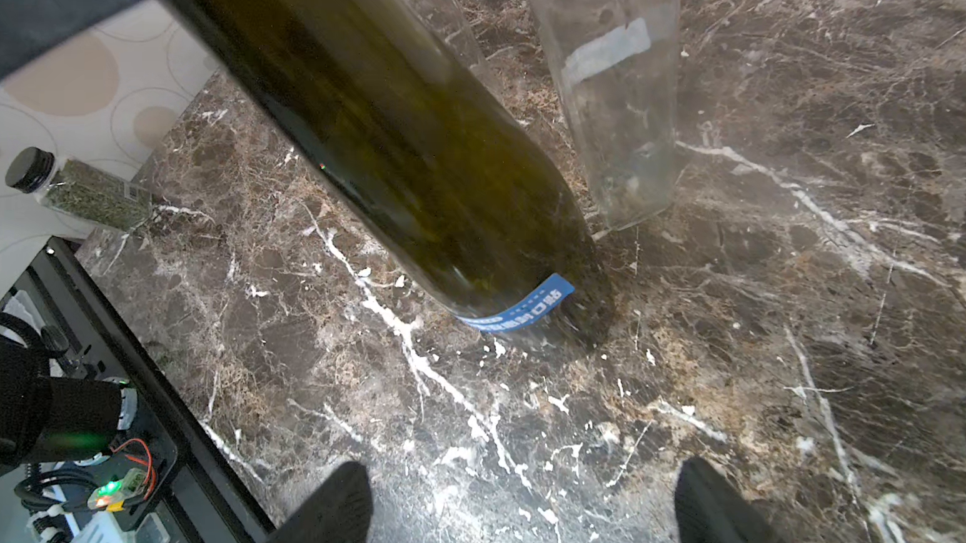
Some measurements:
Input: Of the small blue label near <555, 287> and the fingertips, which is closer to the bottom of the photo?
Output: The fingertips.
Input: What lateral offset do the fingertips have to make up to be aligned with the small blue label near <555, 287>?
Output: Right: 11 mm.
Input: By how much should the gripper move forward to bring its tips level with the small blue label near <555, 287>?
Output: About 74 mm.
